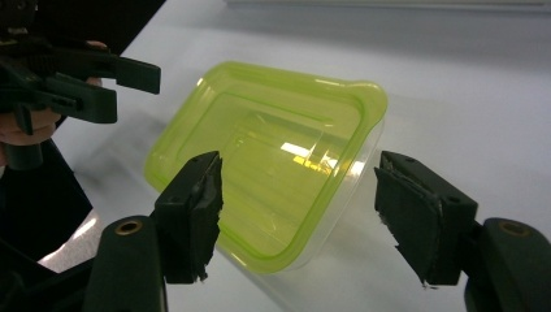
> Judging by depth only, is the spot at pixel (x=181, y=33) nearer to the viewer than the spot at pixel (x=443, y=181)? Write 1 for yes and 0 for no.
0
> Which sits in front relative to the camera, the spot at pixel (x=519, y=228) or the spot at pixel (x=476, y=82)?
spot at pixel (x=519, y=228)
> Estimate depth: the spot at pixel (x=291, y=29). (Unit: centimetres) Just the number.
28.3
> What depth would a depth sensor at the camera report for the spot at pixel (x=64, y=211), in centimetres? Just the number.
117.0
